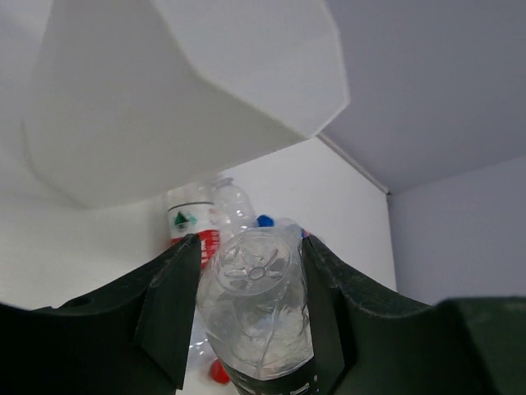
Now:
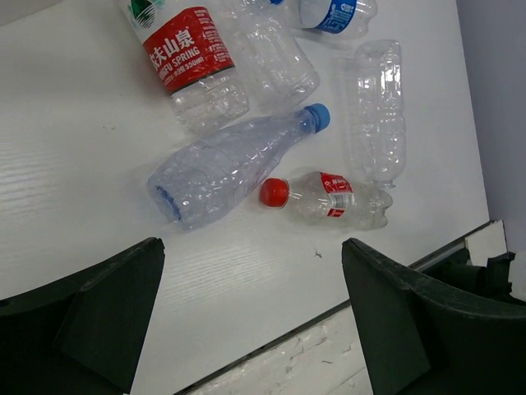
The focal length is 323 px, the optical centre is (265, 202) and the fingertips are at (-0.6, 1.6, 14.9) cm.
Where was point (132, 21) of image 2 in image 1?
[172, 225]
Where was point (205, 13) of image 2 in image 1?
[217, 234]
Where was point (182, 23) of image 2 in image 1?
[202, 237]
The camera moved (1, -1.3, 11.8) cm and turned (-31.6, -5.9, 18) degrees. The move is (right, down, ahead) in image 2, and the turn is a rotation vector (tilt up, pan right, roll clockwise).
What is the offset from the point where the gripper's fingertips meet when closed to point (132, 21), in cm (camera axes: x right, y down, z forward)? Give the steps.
Match in image 1: (172, 225)
Lens distortion: small
Corrected for the turn = (172, 225) rotated by (31.6, 5.9, -18) degrees = (183, 65)
Shift in x = 183 − 132 = 51 px
Pixels from centre = 183 − 265 = -82 px
Depth = (focal length × move right − pixels from centre × move ahead) ÷ shift = (323 × 1 − (-82) × 11.8) ÷ 51 = (323 − (-967.6)) ÷ 51 = 1290.6 ÷ 51 = 25.3 cm
Right of the camera = (x − centre x) × depth ÷ focal length = (132 − 265) × 25.3 ÷ 323 = -10.4 cm
Down from the camera = (y − centre y) × depth ÷ focal length = (21 − 202) × 25.3 ÷ 323 = -14.2 cm
From the fingertips = (right, down, depth) − fingertips = (-10.4, -14.2, 25.3) − (-0.6, 1.6, 14.9) = (-9.8, -15.8, 10.4) cm
If I closed now, would that point be between the fingertips? no
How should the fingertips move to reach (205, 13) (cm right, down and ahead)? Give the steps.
Match in image 1: (217, 234)
Lens distortion: too large to triangulate
Depth by eye ≈ 26.0 cm
Right of the camera ≈ -4.9 cm
Down from the camera ≈ -15.4 cm
From the fingertips = (right, down, depth) − fingertips = (-4.9, -15.4, 26.0) − (-0.6, 1.6, 14.9) = (-4.3, -17.0, 11.1) cm
If I closed now, would that point be between the fingertips? no
